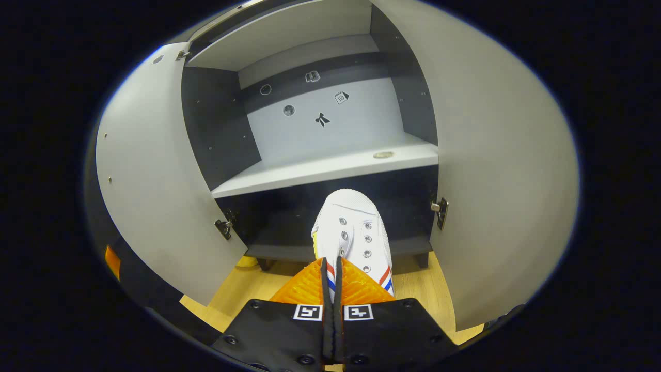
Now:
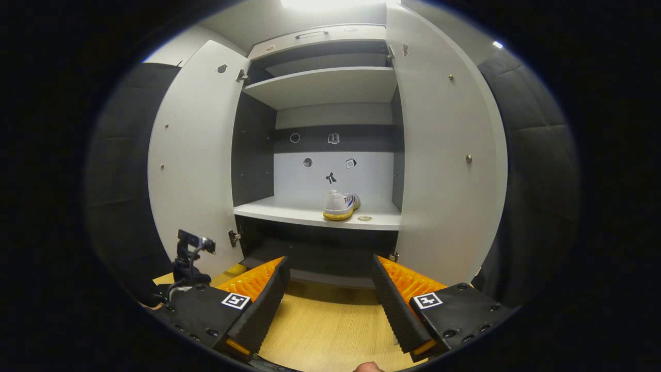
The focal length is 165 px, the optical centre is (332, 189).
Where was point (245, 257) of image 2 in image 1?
[248, 246]
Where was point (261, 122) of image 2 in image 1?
[220, 86]
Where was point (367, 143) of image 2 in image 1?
[355, 72]
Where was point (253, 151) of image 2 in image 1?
[221, 120]
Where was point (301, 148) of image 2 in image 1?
[276, 98]
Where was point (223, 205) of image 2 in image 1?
[196, 194]
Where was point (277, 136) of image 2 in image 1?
[244, 95]
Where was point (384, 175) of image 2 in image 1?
[388, 105]
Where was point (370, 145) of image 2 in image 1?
[359, 73]
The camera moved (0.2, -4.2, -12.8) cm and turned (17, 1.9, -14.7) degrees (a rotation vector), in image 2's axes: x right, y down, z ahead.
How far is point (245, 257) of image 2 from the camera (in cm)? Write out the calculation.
Same point in image 1: (248, 246)
Lens distortion: too large to triangulate
Estimated depth ≈ 44.5 cm
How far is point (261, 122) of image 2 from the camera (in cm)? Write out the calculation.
Same point in image 1: (220, 86)
Lens distortion: too large to triangulate
Estimated depth ≈ 53.0 cm
